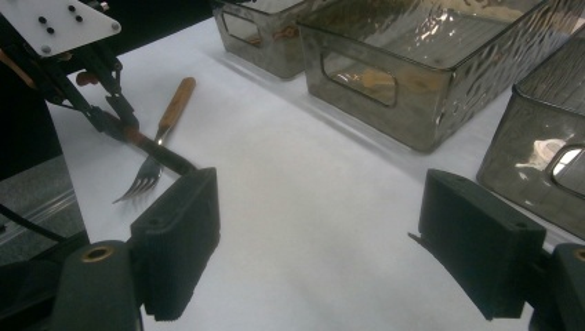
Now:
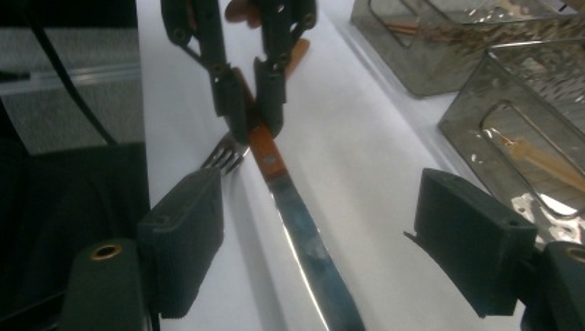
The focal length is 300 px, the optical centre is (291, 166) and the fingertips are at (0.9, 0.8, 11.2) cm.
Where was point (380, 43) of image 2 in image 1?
[249, 55]
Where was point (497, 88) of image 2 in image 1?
[316, 45]
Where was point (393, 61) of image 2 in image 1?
[263, 62]
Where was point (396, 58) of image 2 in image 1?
[263, 58]
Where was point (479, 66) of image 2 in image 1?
[301, 35]
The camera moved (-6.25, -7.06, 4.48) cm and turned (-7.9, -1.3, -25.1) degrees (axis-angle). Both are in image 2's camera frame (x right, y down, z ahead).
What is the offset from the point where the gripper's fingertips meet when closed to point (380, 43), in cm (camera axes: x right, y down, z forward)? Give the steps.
Match in image 1: (249, 55)
Lens distortion: small
Without the rotation = (249, 55) rotated by (7.9, 1.3, 25.1) degrees = (317, 0)
Disparity in x = 317 − 380 = -63 px
Pixels from centre = 317 − 291 = 26 px
Depth = (focal length × move right − pixels from centre × move ahead) ÷ disparity = (300 × (-6.25) − 26 × 4.48) ÷ (-63) = (-1875 − 116.48) ÷ (-63) = -1991.48 ÷ (-63) = 31.6 cm
Right of the camera = (x − centre x) × depth ÷ focal length = (380 − 291) × 31.6 ÷ 300 = 9.4 cm
Down from the camera = (y − centre y) × depth ÷ focal length = (43 − 166) × 31.6 ÷ 300 = -13.0 cm
From the fingertips = (right, down, depth) − fingertips = (9.4, -13.0, 31.6) − (0.9, 0.8, 11.2) = (8.5, -13.8, 20.4) cm
Would closing now pinch that exact spot? no
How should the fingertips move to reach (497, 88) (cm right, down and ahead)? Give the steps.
Match in image 1: (316, 45)
Lens distortion: small
Without the rotation = (316, 45) rotated by (7.9, 1.3, 25.1) degrees = (386, 20)
Disparity in x = 386 − 497 = -111 px
Pixels from centre = 386 − 291 = 95 px
Depth = (focal length × move right − pixels from centre × move ahead) ÷ disparity = (300 × (-6.25) − 95 × 4.48) ÷ (-111) = (-1875 − 425.6) ÷ (-111) = -2300.6 ÷ (-111) = 20.7 cm
Right of the camera = (x − centre x) × depth ÷ focal length = (497 − 291) × 20.7 ÷ 300 = 14.2 cm
Down from the camera = (y − centre y) × depth ÷ focal length = (88 − 166) × 20.7 ÷ 300 = -5.4 cm
From the fingertips = (right, down, depth) − fingertips = (14.2, -5.4, 20.7) − (0.9, 0.8, 11.2) = (13.3, -6.2, 9.5) cm
Would closing now pinch that exact spot? no
